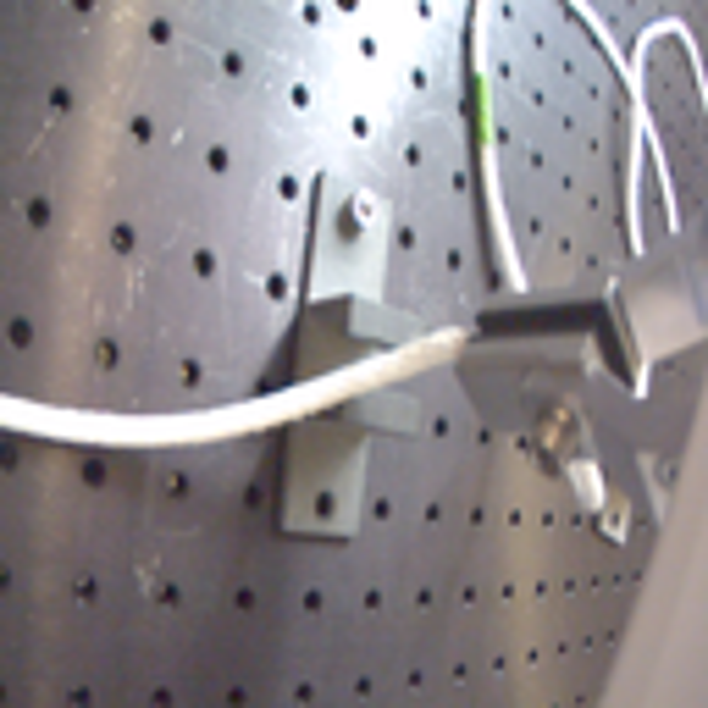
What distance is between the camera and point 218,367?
164 mm

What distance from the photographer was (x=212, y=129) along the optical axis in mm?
163

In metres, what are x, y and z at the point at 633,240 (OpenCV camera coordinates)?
(0.152, -0.049, 0.296)

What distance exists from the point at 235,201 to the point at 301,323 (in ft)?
0.113

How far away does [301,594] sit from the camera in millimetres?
179

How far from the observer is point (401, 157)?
0.205 m

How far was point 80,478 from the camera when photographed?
0.458 feet

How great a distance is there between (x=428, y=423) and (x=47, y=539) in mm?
132

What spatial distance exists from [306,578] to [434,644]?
63mm

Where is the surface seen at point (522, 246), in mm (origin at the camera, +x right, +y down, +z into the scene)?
(71, -37, 245)

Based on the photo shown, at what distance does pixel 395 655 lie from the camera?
0.201 metres

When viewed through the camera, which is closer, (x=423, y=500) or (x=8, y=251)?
(x=8, y=251)

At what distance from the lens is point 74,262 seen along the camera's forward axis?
0.139 meters

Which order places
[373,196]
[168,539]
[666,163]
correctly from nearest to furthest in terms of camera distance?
[168,539] → [373,196] → [666,163]

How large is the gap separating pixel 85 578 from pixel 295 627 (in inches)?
2.63

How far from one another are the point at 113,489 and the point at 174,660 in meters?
0.042

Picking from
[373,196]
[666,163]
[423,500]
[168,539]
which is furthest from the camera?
[666,163]

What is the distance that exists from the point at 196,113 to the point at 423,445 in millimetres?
116

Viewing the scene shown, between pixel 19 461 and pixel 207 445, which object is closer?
pixel 19 461

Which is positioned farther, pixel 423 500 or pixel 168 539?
pixel 423 500

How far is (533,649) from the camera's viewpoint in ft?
0.824

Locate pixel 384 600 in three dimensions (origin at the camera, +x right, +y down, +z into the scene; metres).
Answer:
(0.009, 0.064, 0.198)

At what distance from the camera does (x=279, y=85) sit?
0.578 feet
